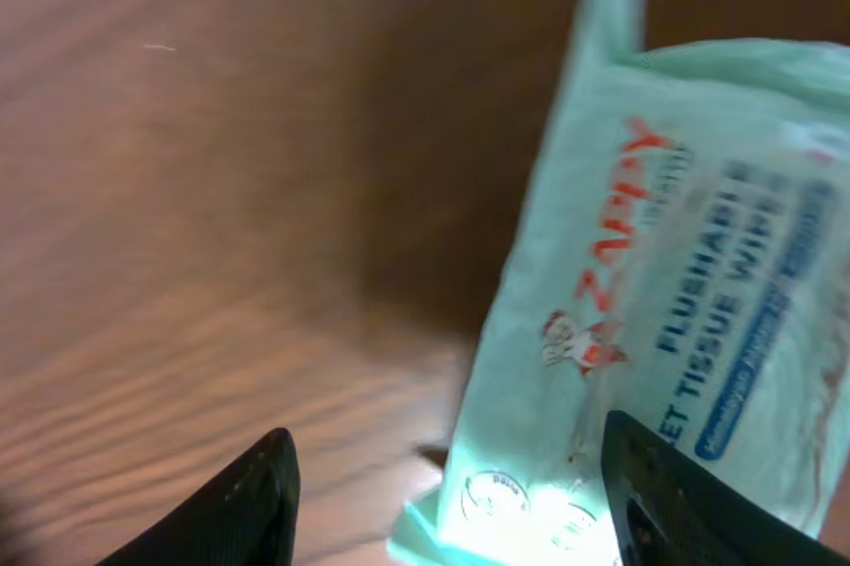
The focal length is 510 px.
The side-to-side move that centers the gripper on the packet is 5 cm to the right.
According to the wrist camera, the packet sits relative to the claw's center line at 4 cm up.
